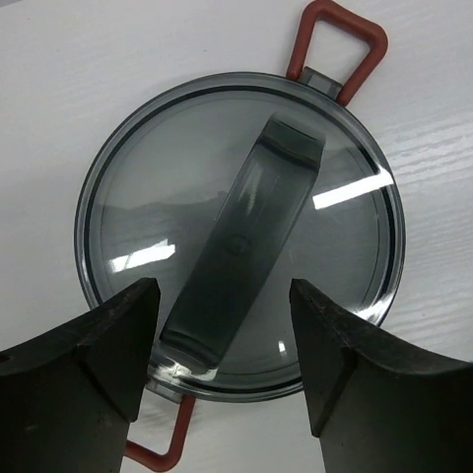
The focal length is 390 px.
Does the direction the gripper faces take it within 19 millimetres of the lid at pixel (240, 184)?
Nope.
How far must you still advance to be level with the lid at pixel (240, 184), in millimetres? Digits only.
25
